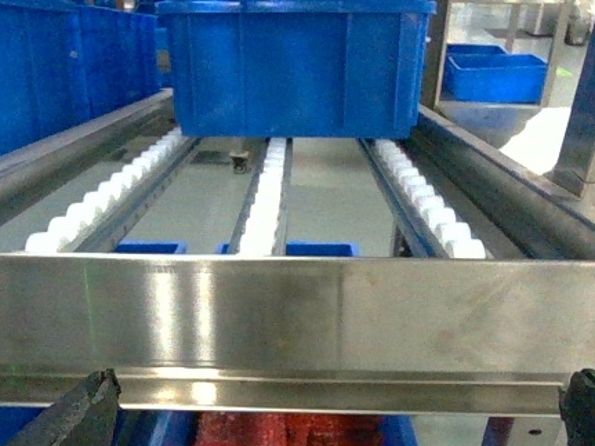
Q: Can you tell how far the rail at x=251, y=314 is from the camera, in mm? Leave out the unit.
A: 301
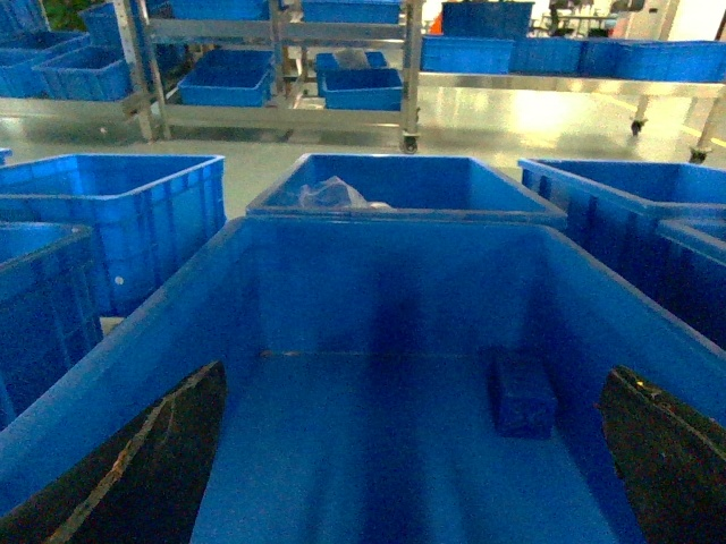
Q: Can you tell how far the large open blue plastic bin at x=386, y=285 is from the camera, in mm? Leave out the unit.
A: 490
